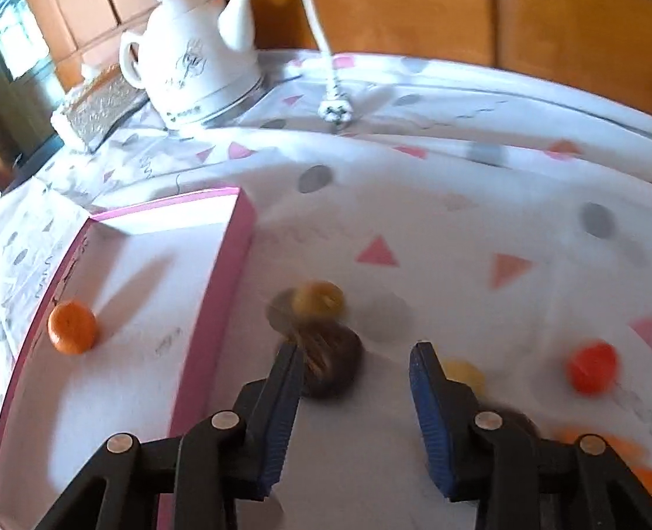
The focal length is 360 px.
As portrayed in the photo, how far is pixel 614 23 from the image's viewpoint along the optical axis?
18.6 cm

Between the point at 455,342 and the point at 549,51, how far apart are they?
296 millimetres

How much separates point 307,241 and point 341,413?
0.12m

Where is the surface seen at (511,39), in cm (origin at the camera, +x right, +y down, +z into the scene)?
(18.0, -22.4, 26.9)

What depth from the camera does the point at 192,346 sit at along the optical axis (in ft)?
0.59

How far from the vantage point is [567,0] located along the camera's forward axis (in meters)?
0.20

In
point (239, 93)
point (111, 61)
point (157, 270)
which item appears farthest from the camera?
point (111, 61)

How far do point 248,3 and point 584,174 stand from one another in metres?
0.38

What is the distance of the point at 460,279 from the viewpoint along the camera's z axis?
0.669 ft

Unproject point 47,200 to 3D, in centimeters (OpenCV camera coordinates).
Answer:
(-46.4, -10.1, 45.7)

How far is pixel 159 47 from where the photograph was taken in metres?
0.33

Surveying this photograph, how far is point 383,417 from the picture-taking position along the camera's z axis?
0.17m

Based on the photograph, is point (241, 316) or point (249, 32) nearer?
point (241, 316)

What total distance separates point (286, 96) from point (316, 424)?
368 mm

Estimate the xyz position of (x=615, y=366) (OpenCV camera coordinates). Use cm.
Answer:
(14.3, 5.2, 13.1)

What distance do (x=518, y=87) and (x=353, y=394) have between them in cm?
31.3

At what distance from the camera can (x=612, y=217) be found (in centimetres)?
19.3

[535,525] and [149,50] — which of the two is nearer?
[535,525]

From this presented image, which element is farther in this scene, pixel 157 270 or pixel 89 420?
pixel 157 270

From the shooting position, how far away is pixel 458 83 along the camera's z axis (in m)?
0.31

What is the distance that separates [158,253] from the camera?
0.28 m

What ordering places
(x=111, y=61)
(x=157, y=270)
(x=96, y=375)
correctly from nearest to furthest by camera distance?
(x=96, y=375) < (x=157, y=270) < (x=111, y=61)

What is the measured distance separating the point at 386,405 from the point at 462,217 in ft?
0.44
